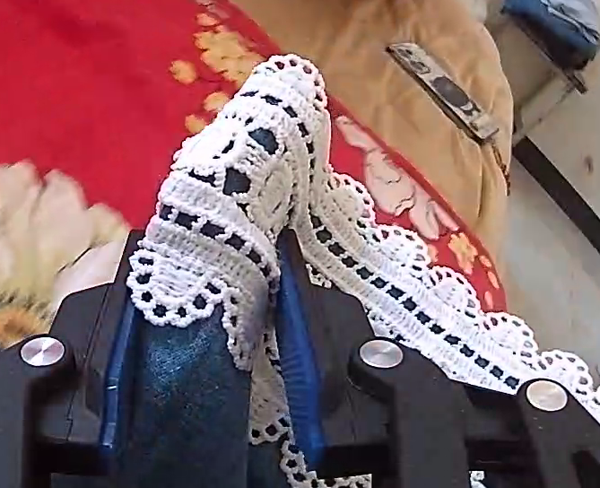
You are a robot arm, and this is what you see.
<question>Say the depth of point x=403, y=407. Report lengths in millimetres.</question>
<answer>73 millimetres</answer>
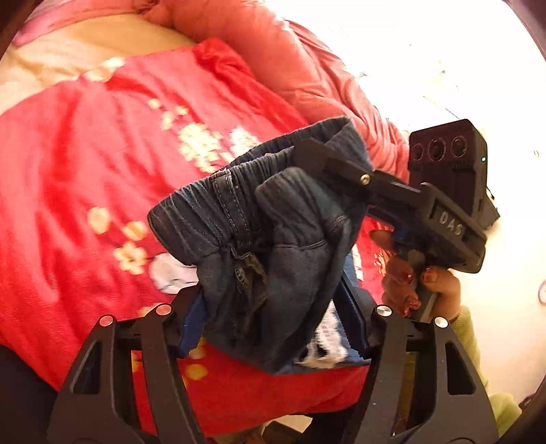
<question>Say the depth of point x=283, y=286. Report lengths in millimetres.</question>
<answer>86 millimetres</answer>
